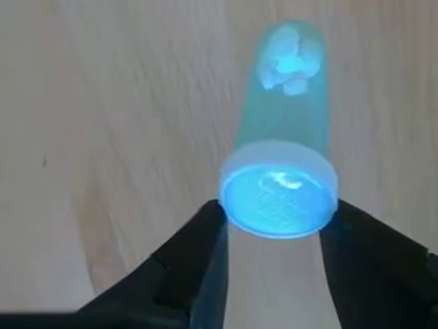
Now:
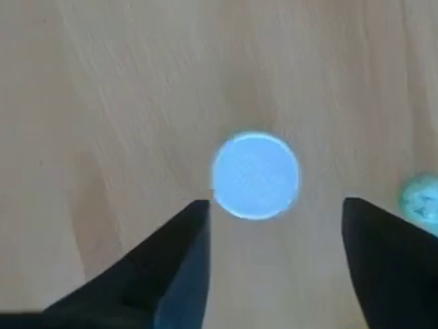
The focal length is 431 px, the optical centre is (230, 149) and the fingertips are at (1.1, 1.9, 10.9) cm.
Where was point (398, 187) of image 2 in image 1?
out of view
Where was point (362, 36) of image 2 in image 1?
[422, 52]
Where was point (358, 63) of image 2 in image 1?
[415, 84]
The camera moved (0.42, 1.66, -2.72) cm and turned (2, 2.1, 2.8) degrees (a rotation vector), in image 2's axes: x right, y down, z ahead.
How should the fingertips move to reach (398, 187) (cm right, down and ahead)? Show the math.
Match in image 1: out of view, so can't triangulate
Estimated depth ≈ 18.4 cm
Right of the camera = (x - centre x) * depth / focal length = (398 - 230) * 18.4 / 431 = 7.2 cm
Down from the camera = (y - centre y) * depth / focal length = (187 - 149) * 18.4 / 431 = 1.6 cm
From the fingertips = (right, down, depth) - fingertips = (7.2, 1.6, 18.4) - (1.1, 1.9, 10.9) = (6.1, -0.3, 7.5) cm
Is that point where the fingertips would close? no
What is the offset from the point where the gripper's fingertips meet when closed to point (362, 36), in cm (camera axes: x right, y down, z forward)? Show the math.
Match in image 1: (422, 52)
Lens distortion: small
Without the rotation = (422, 52) rotated by (-2, -2.1, -2.8) degrees = (398, 60)
Disparity in x = 398 - 362 = 36 px
Pixels from centre = 398 - 230 = 168 px
Depth = (focal length * move right - pixels from centre * move ahead) / disparity = (431 * 0.42 - 168 * (-2.72)) / 36 = (181.02 - (-456.96)) / 36 = 637.98 / 36 = 17.7 cm
Right of the camera = (x - centre x) * depth / focal length = (362 - 230) * 17.7 / 431 = 5.4 cm
Down from the camera = (y - centre y) * depth / focal length = (36 - 149) * 17.7 / 431 = -4.6 cm
From the fingertips = (right, down, depth) - fingertips = (5.4, -4.6, 17.7) - (1.1, 1.9, 10.9) = (4.3, -6.5, 6.8) cm
Is that point where the fingertips would close? no
